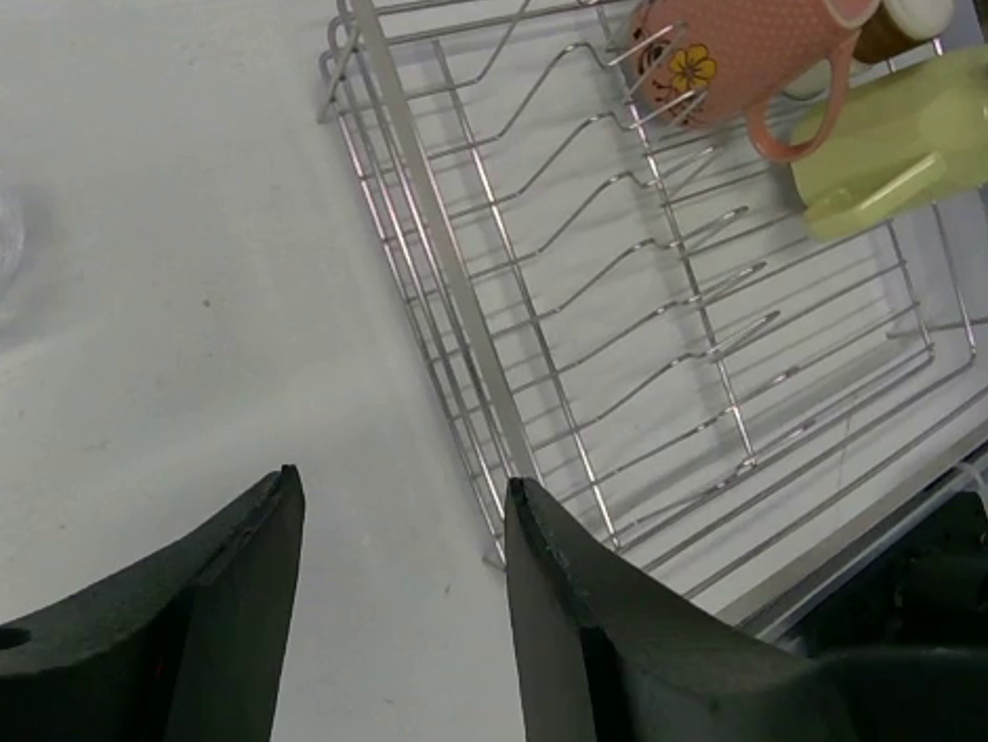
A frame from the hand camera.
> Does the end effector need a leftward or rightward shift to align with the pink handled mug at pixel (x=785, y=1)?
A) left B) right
B
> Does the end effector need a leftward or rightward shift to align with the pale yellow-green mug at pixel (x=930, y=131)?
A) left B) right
B
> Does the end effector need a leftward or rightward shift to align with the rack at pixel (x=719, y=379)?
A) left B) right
B
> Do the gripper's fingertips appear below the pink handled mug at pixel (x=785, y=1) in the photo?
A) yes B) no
A
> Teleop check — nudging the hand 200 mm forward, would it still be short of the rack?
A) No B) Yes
B
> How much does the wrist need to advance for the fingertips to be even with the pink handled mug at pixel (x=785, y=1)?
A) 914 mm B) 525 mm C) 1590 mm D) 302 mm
D
